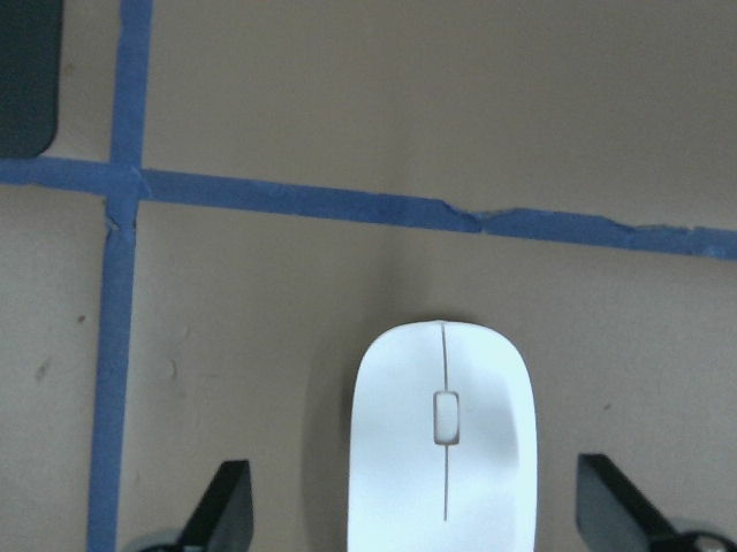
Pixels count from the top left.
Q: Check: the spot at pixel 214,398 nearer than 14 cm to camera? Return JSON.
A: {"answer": false}
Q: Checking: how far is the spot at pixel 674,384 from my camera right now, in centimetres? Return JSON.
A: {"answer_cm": 18.4}
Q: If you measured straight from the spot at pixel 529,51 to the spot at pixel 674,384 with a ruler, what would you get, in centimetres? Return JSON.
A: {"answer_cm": 12.3}
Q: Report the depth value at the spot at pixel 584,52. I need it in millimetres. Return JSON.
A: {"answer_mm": 171}
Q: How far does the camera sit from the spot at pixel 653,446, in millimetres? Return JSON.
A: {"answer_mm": 186}
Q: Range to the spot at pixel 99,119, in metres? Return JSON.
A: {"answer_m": 0.168}
